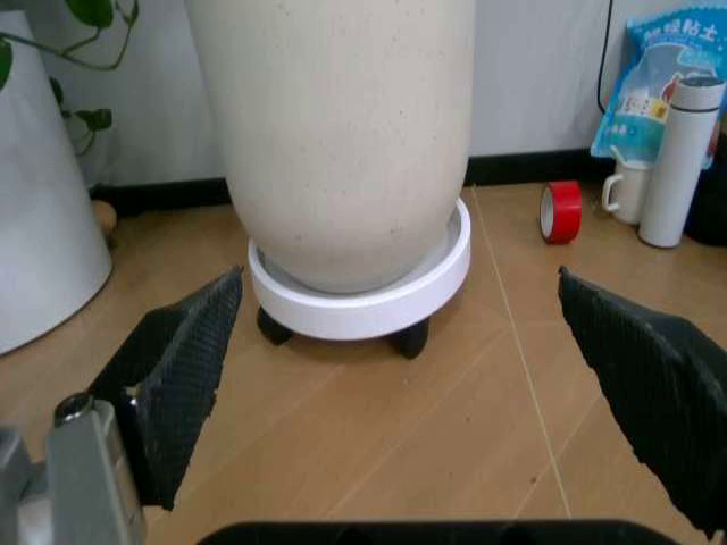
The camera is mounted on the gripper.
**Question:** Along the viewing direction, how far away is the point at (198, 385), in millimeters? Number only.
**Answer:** 91

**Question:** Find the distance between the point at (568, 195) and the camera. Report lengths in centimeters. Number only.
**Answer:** 68.6

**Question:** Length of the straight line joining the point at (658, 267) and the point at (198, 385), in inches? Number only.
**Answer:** 31.7

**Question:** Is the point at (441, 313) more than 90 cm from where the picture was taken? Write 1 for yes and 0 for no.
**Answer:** 0

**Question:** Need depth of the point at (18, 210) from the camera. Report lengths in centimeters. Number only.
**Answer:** 64.1

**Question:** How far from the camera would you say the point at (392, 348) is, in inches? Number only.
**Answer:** 22.8

